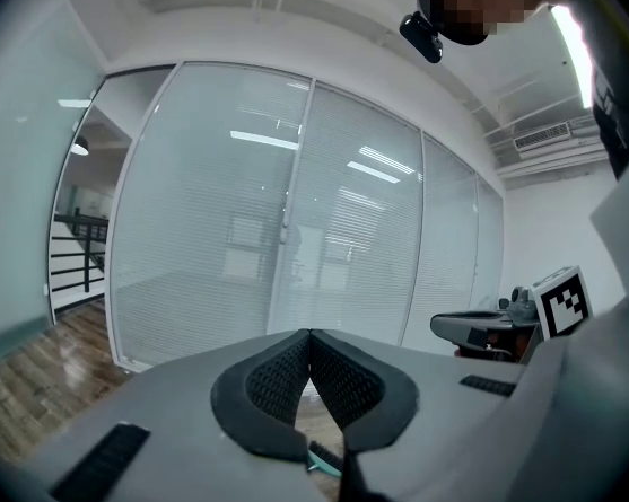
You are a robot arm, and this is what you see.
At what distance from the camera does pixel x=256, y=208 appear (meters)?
0.97
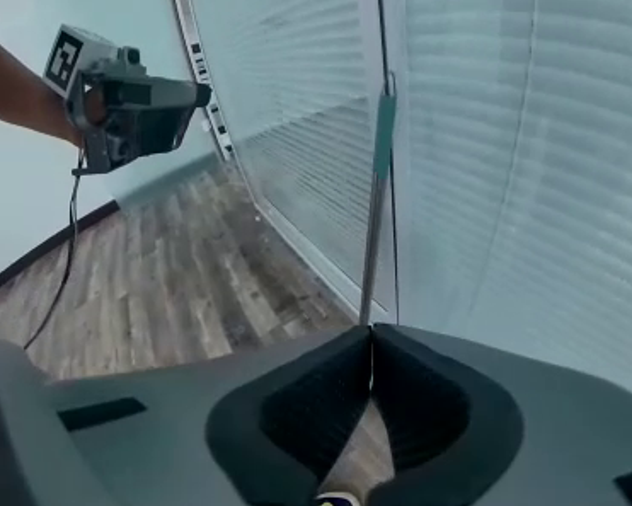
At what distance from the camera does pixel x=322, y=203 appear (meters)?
0.74
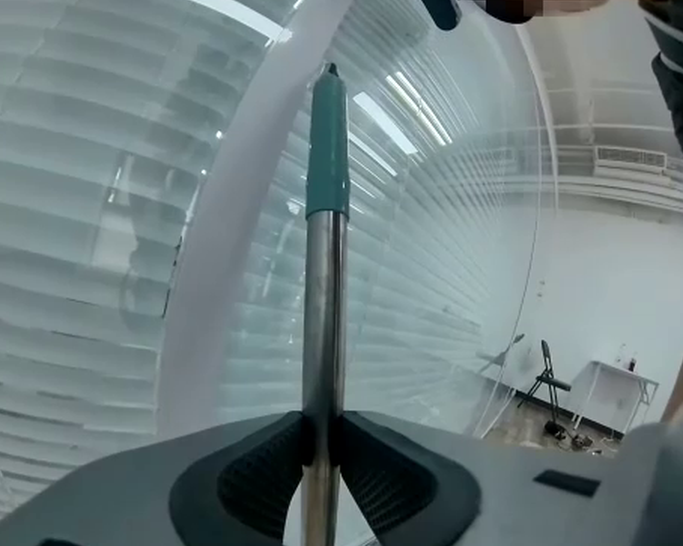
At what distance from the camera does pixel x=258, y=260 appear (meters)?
0.15
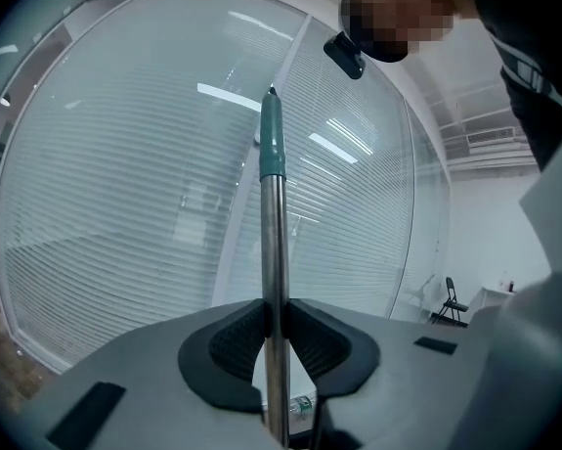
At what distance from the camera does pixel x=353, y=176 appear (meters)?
0.57
